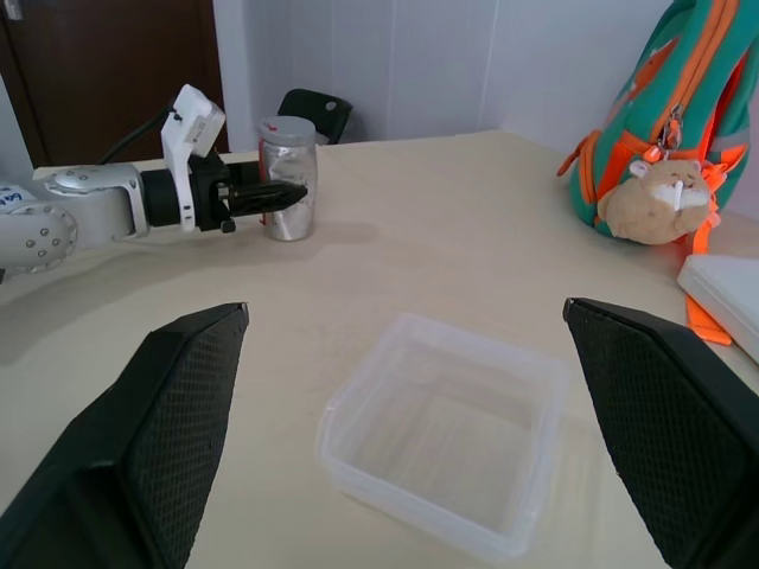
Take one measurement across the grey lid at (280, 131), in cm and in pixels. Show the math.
Actual size ≈ 5.1 cm
Opposite edges: (259, 131), (314, 131)
Apparent size = 314 - 259 = 55 px
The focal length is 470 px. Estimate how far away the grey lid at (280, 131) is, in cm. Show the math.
Depth = focal length · actual size / apparent size = 470 · 5.1 / 55 = 43.6 cm
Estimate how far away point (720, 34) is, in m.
0.430
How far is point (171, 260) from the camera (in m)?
0.425
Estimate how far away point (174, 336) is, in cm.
7.5
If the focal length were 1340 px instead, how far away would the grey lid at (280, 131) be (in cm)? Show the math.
Depth = focal length · actual size / apparent size = 1340 · 5.1 / 55 = 124.3 cm
